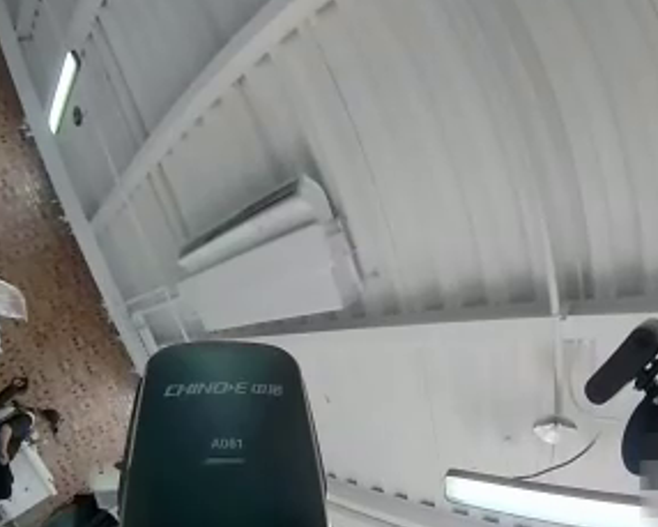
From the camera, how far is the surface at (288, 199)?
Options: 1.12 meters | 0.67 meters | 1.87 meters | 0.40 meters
1.87 meters
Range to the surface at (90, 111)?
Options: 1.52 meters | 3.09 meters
3.09 meters
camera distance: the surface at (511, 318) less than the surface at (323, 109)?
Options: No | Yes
Yes
